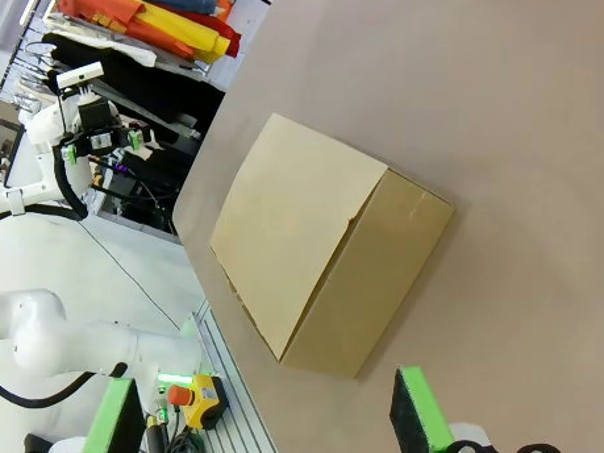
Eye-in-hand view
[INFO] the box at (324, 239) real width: 178 mm
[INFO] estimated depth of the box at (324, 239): 378 mm
